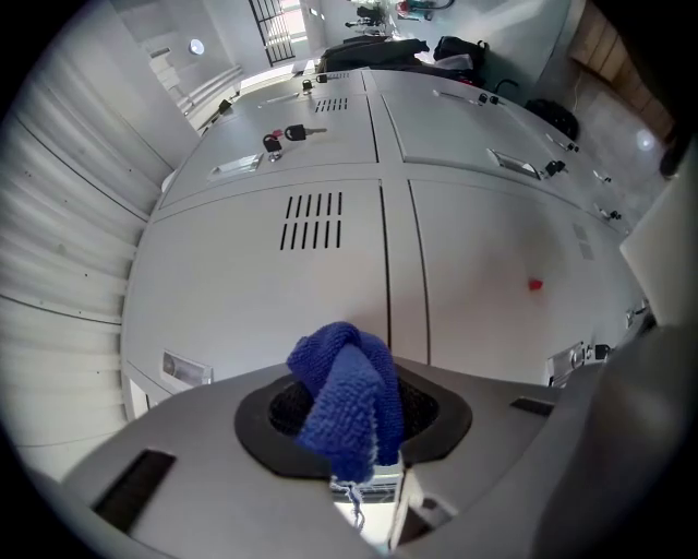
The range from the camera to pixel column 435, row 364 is 111 mm.
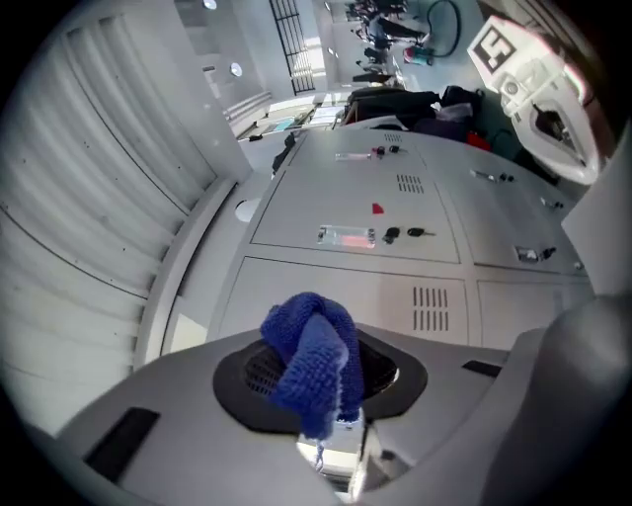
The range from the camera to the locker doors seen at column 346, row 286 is 231 mm.
